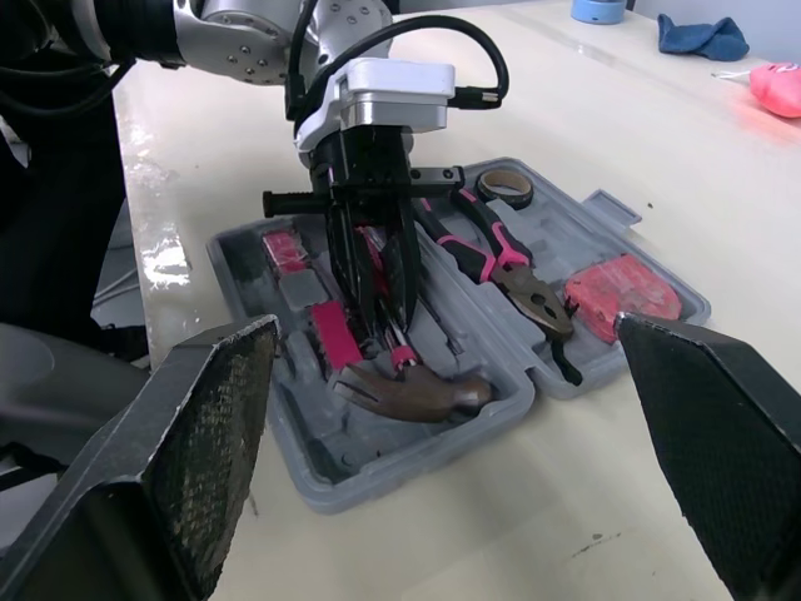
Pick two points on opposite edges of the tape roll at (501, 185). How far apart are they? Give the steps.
Actual span ≈ 4.1 cm
Edges: (476, 178), (532, 194)
Apparent span = √((532 - 476)² + (194 - 178)²) = 58 px
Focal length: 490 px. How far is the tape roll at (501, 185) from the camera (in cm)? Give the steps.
Distance from the camera = focal length · actual span / apparent span = 490 · 4.1 / 58 = 34.6 cm
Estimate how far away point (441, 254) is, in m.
0.305
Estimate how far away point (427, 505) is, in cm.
20.8
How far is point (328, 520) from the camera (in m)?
0.202
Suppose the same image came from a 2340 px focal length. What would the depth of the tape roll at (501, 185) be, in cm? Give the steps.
Distance from the camera = focal length · actual span / apparent span = 2340 · 4.1 / 58 = 165.4 cm
